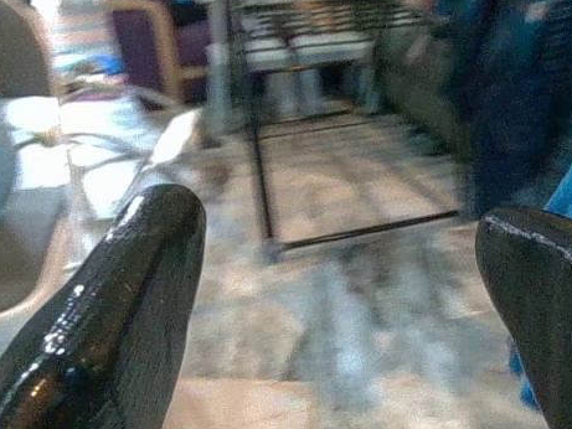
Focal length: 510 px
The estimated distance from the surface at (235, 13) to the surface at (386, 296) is 74.3 cm.
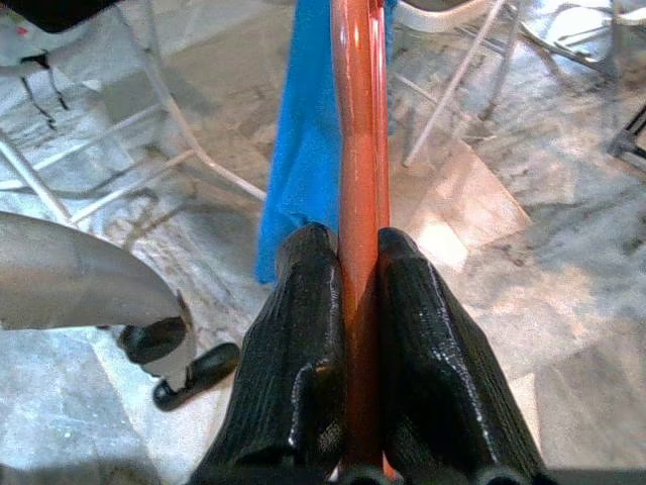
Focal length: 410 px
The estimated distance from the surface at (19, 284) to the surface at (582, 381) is 94.1 cm.
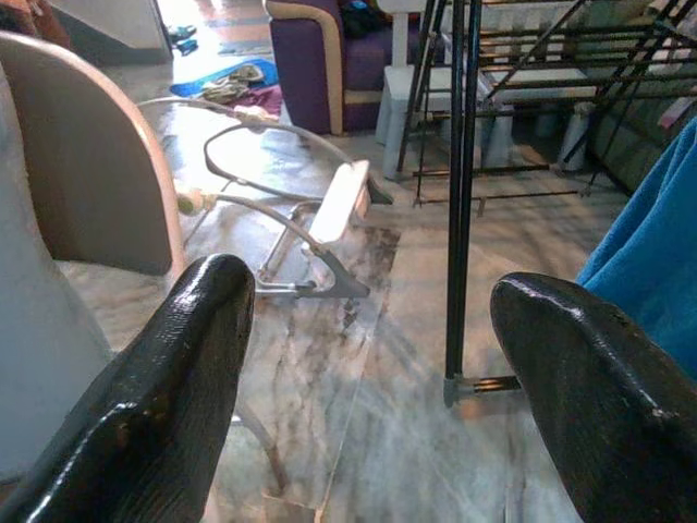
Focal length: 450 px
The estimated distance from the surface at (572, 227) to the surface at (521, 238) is 16.1 cm.
